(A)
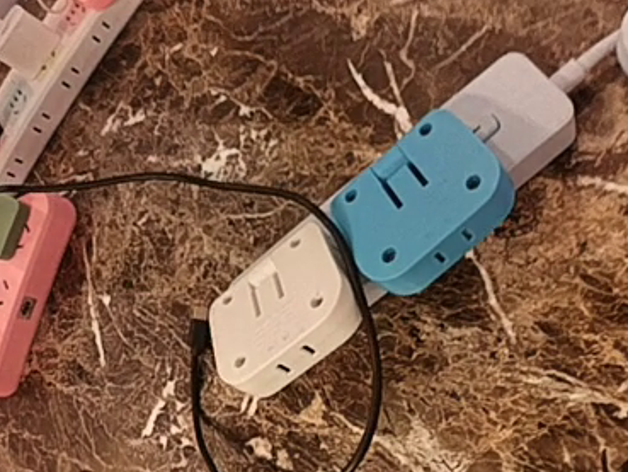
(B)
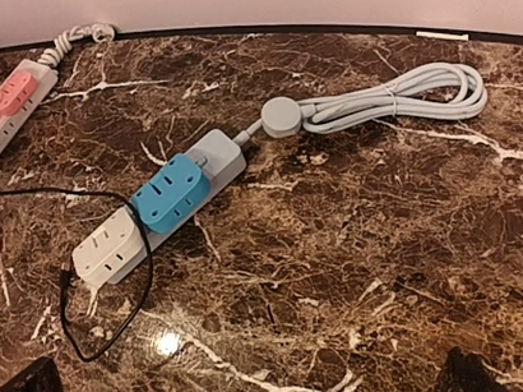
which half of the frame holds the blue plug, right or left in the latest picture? Left.
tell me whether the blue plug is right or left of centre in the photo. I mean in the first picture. Right.
